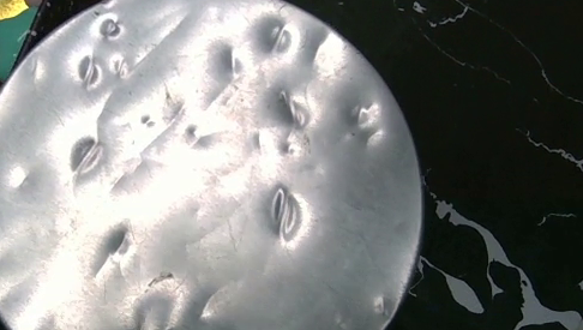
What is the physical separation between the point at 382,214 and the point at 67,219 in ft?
0.164

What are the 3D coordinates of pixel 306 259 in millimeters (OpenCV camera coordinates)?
(2, 15, 81)

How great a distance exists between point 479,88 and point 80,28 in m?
0.142

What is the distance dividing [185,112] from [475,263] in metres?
0.123

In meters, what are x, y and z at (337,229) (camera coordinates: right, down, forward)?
(0.007, 0.010, 0.084)

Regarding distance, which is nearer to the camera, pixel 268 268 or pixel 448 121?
pixel 268 268

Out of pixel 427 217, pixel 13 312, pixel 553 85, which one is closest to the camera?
pixel 13 312

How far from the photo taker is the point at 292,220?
82 millimetres

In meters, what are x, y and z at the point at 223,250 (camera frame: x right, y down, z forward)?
(-0.010, 0.013, 0.079)

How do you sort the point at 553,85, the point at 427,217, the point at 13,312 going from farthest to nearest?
1. the point at 553,85
2. the point at 427,217
3. the point at 13,312

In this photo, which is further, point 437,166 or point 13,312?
point 437,166

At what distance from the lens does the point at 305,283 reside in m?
0.080

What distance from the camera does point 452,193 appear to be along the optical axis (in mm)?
177

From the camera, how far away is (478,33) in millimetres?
193

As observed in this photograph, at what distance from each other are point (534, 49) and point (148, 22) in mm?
153

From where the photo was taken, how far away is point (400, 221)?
87 mm

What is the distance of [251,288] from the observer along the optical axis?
0.078 meters

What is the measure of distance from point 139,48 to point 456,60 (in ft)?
0.430

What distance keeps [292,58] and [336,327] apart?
45 mm

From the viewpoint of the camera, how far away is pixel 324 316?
80 mm

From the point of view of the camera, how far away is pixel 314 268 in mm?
81

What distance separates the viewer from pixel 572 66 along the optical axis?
199 millimetres
